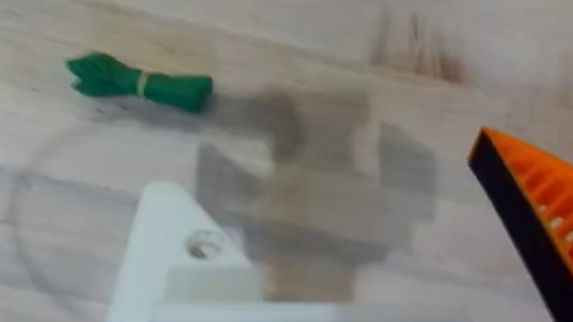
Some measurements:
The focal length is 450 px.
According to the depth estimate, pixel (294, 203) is 35.1 cm from the camera.
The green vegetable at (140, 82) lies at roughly 33.8 cm from the camera.
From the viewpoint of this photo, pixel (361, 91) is 36.2 cm away.
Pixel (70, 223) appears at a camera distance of 33.3 cm.
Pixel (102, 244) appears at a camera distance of 33.5 cm.
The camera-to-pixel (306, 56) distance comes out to 36.0 cm.
